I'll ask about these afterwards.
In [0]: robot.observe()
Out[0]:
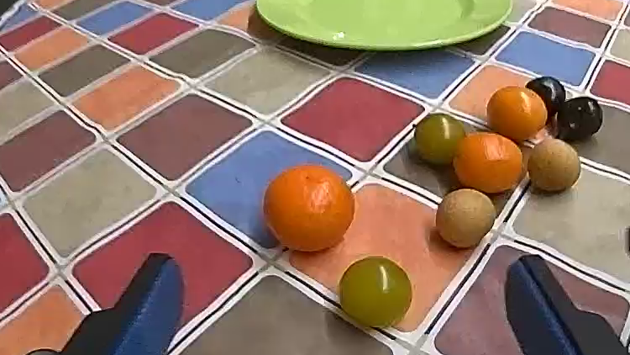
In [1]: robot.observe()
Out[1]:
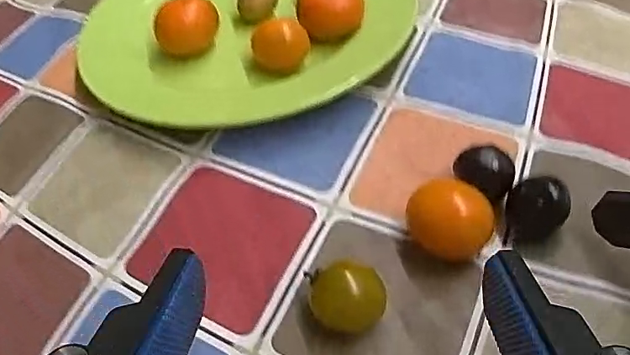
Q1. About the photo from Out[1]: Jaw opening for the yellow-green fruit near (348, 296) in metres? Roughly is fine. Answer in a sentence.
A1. I'd estimate 0.03 meters.

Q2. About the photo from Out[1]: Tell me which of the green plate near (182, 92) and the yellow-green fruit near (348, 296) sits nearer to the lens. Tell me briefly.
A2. Should be the yellow-green fruit.

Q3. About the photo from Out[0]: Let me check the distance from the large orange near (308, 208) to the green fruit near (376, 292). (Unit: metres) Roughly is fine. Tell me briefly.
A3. Best guess: 0.05 meters.

